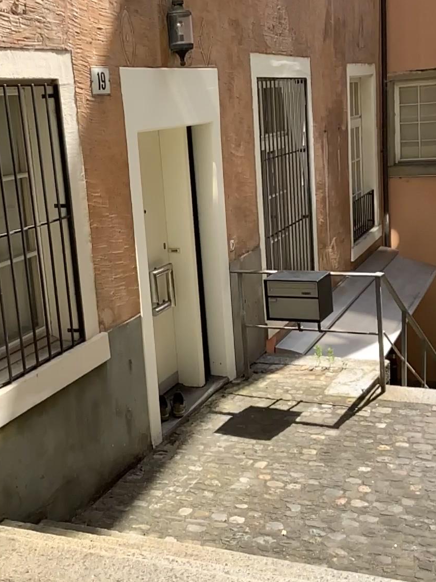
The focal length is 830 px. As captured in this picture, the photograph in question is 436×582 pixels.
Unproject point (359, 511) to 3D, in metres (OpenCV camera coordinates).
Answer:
(0.74, 1.15, 4.39)

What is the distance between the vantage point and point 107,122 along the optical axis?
15.5ft

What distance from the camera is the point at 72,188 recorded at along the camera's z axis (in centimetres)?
459

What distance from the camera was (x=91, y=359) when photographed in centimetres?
459

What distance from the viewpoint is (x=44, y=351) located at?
14.8 ft

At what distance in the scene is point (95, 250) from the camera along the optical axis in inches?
186

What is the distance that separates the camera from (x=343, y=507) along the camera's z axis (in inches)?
175

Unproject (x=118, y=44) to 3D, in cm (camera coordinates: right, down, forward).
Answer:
(-59, -146, 482)

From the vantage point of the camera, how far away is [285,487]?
472 cm

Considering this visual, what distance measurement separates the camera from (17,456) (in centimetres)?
405

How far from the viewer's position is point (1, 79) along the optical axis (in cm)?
406

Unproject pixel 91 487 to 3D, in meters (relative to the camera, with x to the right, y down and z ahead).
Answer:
(-0.73, 1.13, 4.77)
